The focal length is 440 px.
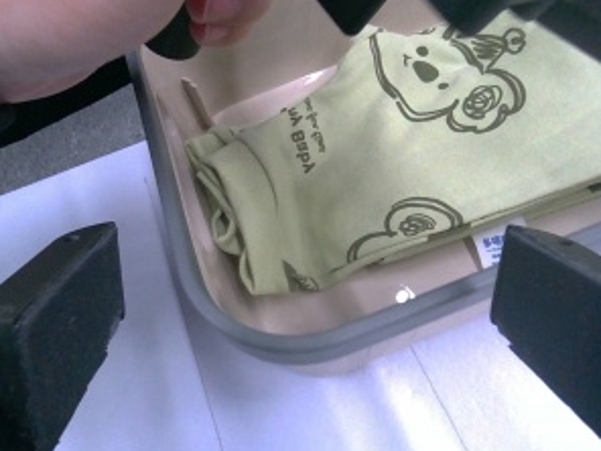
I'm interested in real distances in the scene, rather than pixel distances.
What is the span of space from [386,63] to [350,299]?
11.8 cm

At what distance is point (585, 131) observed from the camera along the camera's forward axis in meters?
0.194

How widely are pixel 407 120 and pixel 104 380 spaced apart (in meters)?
0.190

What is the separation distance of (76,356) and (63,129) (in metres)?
1.333

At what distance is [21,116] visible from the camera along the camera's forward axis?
0.961m

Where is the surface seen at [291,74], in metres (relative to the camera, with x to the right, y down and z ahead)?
(-0.006, -0.093, 0.271)

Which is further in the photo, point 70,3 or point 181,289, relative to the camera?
point 181,289

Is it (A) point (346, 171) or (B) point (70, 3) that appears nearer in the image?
(B) point (70, 3)

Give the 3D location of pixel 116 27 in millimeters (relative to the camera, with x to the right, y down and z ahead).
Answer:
(-42, -45, 97)

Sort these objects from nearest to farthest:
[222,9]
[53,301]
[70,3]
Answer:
[53,301], [70,3], [222,9]

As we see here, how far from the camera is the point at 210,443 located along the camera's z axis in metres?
0.186

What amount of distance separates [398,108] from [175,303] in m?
0.146

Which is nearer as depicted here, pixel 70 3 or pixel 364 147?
pixel 70 3

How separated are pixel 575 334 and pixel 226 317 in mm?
79

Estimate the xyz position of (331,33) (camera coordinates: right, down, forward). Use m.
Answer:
(0.018, -0.114, 0.263)

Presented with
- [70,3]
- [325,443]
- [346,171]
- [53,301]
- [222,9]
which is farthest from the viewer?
[346,171]

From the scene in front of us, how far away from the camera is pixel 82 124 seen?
120.3 centimetres

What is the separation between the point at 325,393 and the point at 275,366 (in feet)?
0.082

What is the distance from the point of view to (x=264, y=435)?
0.608 ft

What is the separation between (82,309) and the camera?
0.075 m

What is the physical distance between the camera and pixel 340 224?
0.201 meters

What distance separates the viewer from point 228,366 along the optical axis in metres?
0.200

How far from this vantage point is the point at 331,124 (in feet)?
0.724
